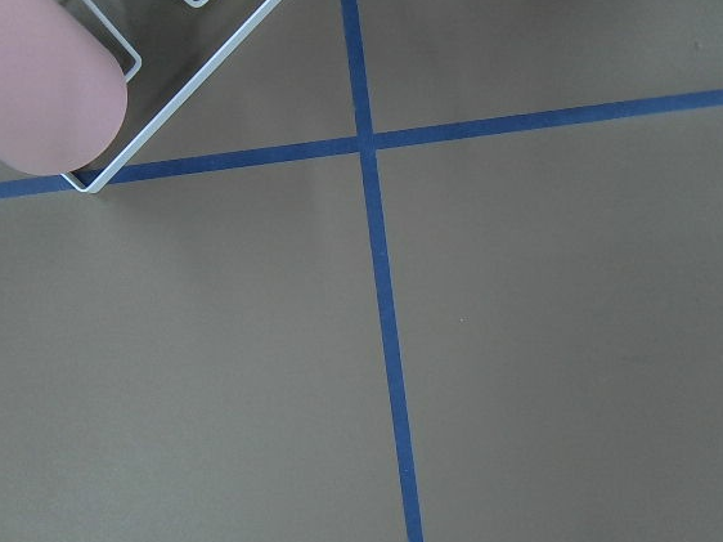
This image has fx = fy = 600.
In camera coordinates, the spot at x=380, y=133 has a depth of 0.369 meters.
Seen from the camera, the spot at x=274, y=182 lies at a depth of 0.371 meters.
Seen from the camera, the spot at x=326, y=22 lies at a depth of 0.364 meters.
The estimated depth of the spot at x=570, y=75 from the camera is 0.367 meters.
